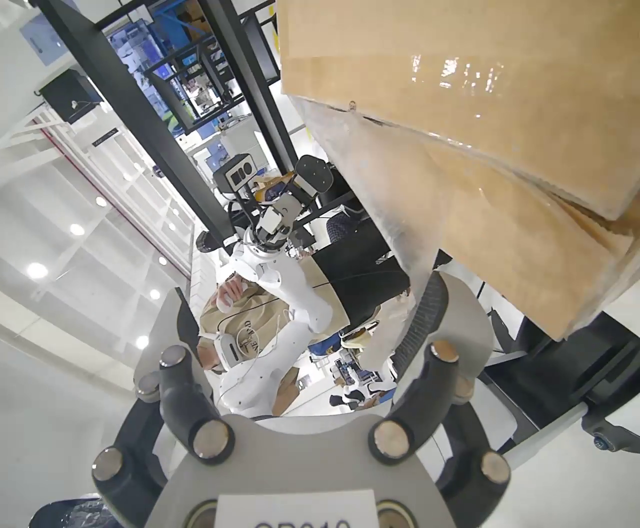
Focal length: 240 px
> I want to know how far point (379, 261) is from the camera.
948 millimeters
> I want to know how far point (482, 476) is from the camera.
59 millimeters
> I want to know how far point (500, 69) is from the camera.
68 millimeters
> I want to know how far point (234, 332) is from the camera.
909 millimeters
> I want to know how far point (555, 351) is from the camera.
566 millimeters
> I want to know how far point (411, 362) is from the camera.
85 millimeters
